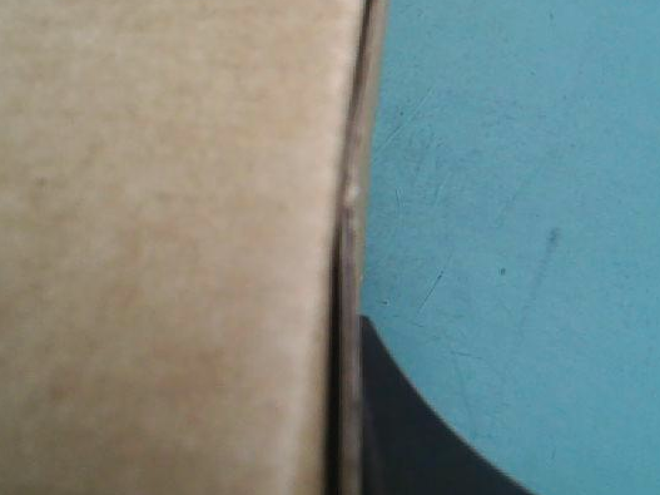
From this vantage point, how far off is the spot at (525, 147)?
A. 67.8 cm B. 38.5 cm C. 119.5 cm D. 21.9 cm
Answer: B. 38.5 cm
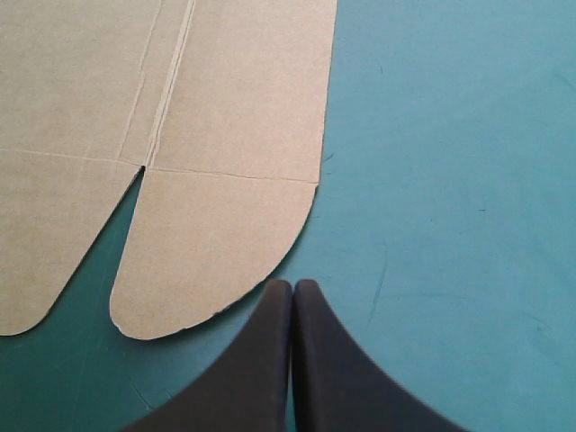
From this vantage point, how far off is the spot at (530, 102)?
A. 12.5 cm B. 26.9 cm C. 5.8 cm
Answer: B. 26.9 cm
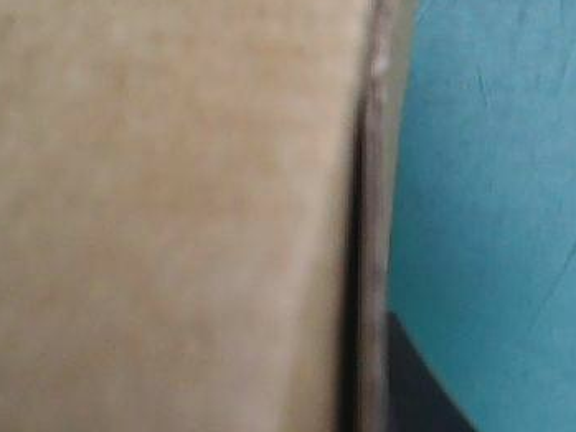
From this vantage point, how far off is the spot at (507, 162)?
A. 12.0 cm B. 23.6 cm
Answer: B. 23.6 cm
